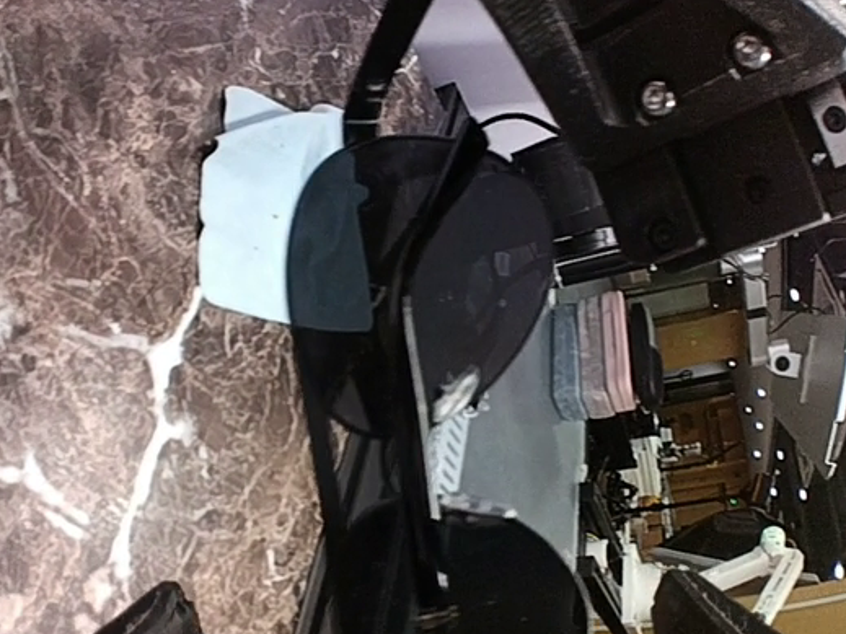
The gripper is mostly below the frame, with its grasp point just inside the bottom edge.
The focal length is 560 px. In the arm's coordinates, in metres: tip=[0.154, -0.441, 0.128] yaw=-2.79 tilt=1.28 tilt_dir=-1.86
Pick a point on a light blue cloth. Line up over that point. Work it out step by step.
Light blue cloth: pixel (273, 145)
Where the gripper would land: (421, 614)
Offset right in the picture ≈ 0.044 m (as if seen from straight overhead; perspective puts the point's pixel left of the landing spot)
Offset up in the picture ≈ 0.195 m
Picture right, in the arm's axes = (cos(yaw), sin(yaw)) = (cos(-2.79), sin(-2.79)) = (-0.939, -0.344)
Picture up, in the arm's axes = (-sin(yaw), cos(yaw)) = (0.344, -0.939)
Move = offset right × picture right + offset up × picture up = 0.044 × (-0.939, -0.344) + 0.195 × (0.344, -0.939) = (0.026, -0.198) m
Target = tip + move = (0.154, -0.441) + (0.026, -0.198) = (0.180, -0.639) m
Distance to move = √(0.026² + (-0.198)²) = 0.200 m
Lined up to begin with (within 0.02 m)? 0.200 ≥ 0.02, so no
